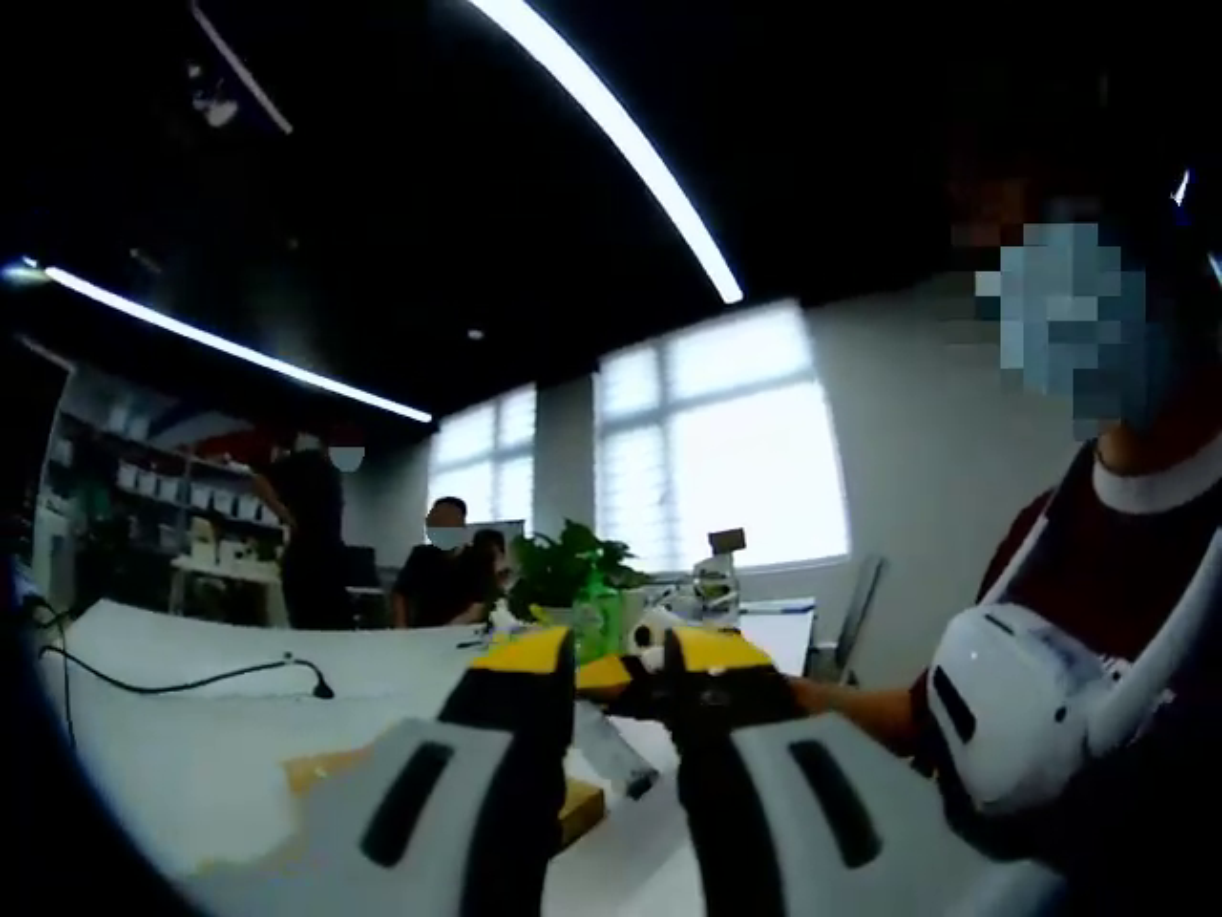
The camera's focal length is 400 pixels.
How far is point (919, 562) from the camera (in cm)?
174.0
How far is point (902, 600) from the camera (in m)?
1.741
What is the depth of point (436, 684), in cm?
59.8
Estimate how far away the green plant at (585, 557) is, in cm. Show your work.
Real size ≈ 30.4 cm
Opposite edges: (518, 578), (626, 545)
Apparent size = √((626 − 518)² + (578 − 545)²) = 113 px
Distance from the camera = focal length × real size ÷ apparent size = 400 × 30.4 ÷ 113 = 107.6 cm
